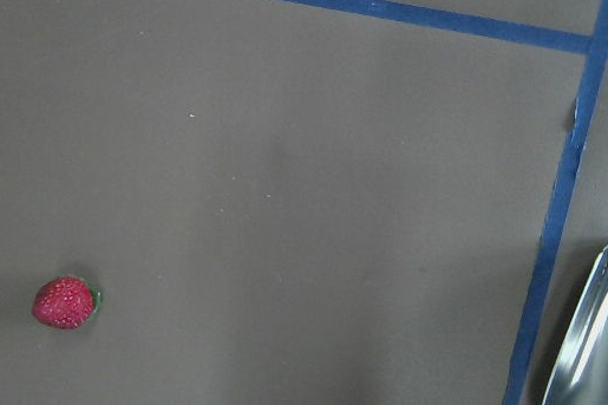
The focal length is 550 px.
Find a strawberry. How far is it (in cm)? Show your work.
Pixel: (65, 304)
Edges: (42, 288), (88, 318)
Span in pixels = sqrt((88 - 42)^2 + (318 - 288)^2) = 55 px
Physical span ≈ 3.2 cm
Distance from the camera = focal length * physical span / span in pixels = 550 * 3.2 / 55 = 32.0 cm
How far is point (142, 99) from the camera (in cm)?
32.9
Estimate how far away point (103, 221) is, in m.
0.34
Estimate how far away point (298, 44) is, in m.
0.31
